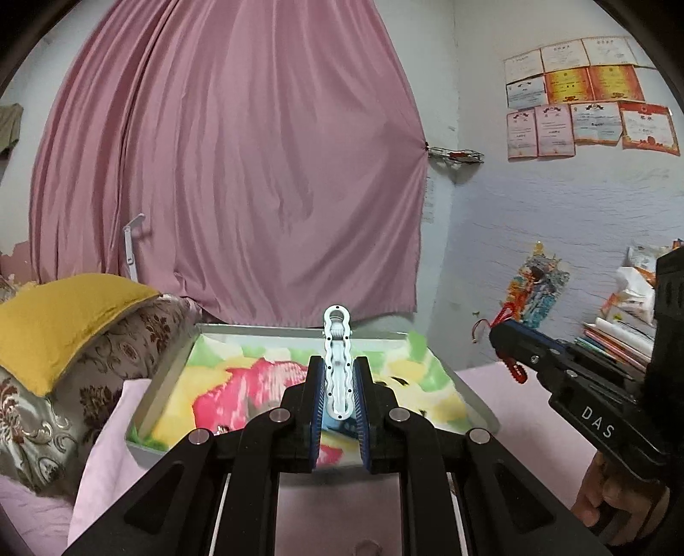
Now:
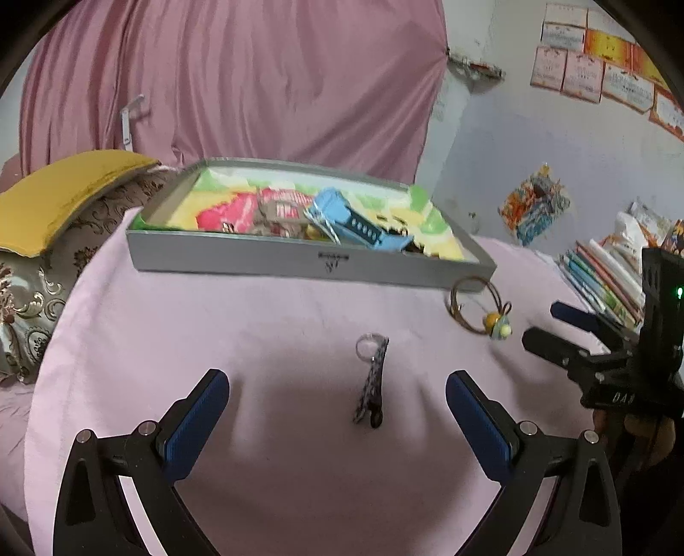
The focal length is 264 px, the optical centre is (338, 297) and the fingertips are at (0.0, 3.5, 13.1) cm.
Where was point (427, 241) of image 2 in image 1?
[429, 403]
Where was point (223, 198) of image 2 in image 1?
[218, 377]
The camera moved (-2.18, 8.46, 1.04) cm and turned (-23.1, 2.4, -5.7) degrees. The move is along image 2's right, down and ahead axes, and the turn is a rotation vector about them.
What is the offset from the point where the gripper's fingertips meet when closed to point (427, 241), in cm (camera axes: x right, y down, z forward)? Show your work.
Match in image 1: (429, 403)
Lens distortion: too large to triangulate
Depth ~ 31.3 cm
Right of the camera ~ 11.3 cm
Down from the camera ~ -7.1 cm
From the fingertips = (right, down, depth) - fingertips = (11.3, -7.1, 31.3) - (0.0, 3.5, 13.1) = (11.3, -10.6, 18.2) cm
If I closed now, would that point be between the fingertips? no
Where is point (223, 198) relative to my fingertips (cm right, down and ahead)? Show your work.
Match in image 1: (218, 377)
Lens distortion: too large to triangulate
Depth ~ 28.2 cm
Right of the camera ~ -13.9 cm
Down from the camera ~ -12.1 cm
From the fingertips = (right, down, depth) - fingertips = (-13.9, -12.1, 28.2) - (0.0, 3.5, 13.1) = (-13.9, -15.6, 15.1) cm
If I closed now, would that point be between the fingertips? no
